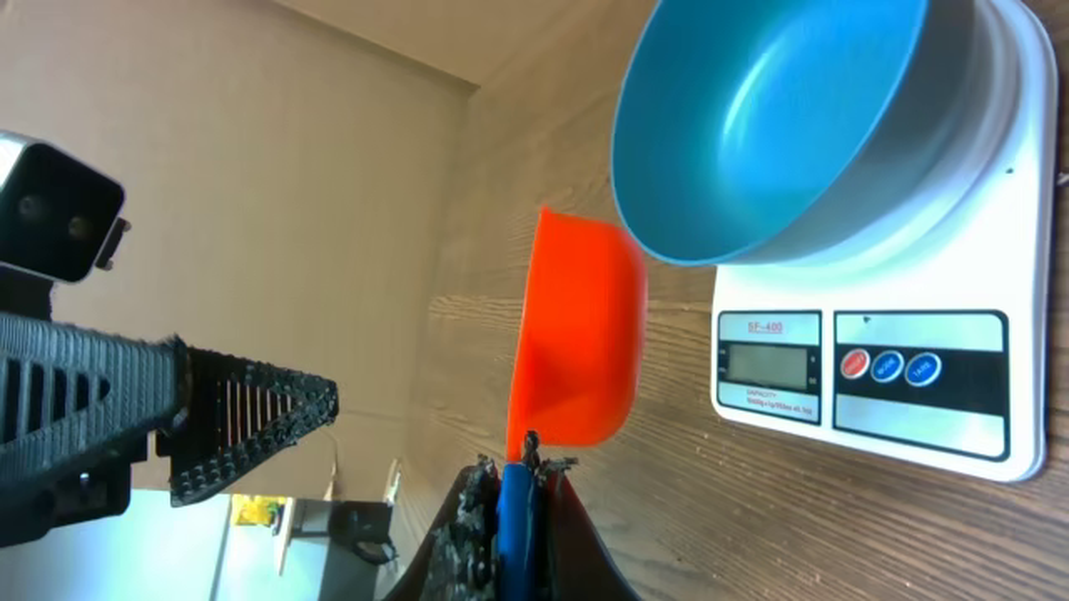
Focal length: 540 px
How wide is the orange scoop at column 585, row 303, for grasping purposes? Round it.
Roughly 3 cm
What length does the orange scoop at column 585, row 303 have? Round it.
Roughly 5 cm
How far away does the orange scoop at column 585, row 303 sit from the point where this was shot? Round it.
Roughly 12 cm
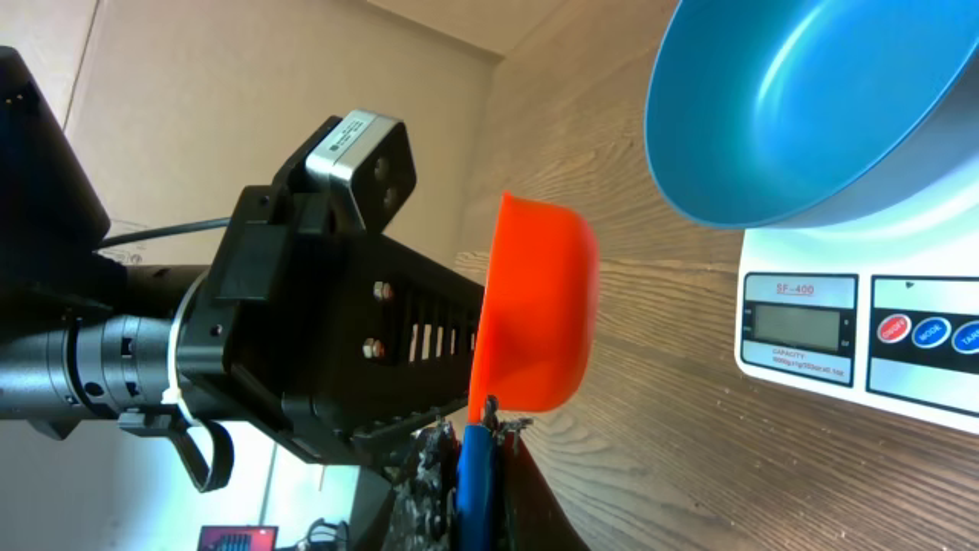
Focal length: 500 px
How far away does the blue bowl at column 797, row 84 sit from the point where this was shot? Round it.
Roughly 27 cm
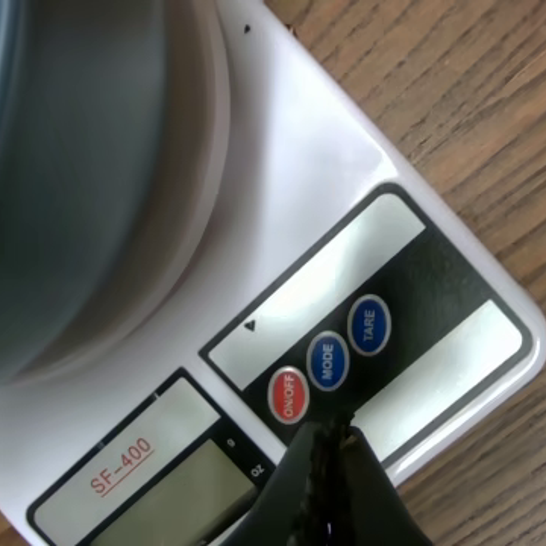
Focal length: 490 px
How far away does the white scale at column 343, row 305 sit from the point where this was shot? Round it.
Roughly 13 cm
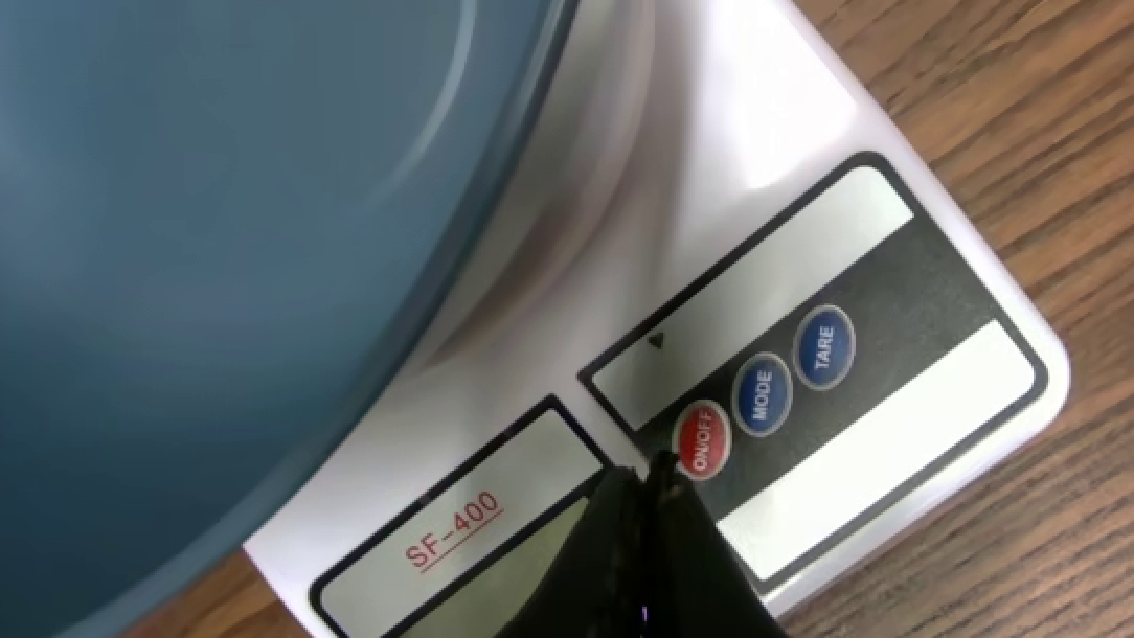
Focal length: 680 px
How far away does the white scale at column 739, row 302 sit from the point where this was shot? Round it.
Roughly 12 cm
